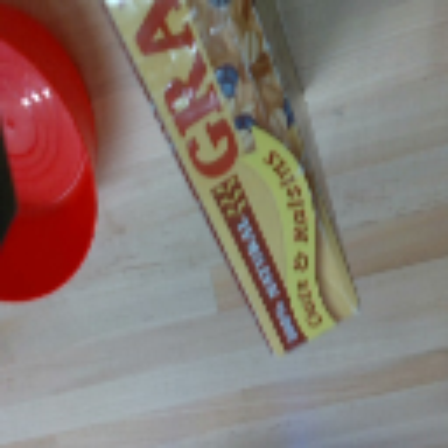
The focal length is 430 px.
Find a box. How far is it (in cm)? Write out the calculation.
Location: (211, 71)
Edge pixels: (190, 179), (305, 125)
Apparent size = sqrt((305 - 190)**2 + (179 - 125)**2) = 127 px
Actual size ~ 3.6 cm
Distance = focal length * actual size / apparent size = 430 * 3.6 / 127 = 12.2 cm
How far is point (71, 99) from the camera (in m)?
0.222
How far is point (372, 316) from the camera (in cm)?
34.4
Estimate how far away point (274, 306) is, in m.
0.158
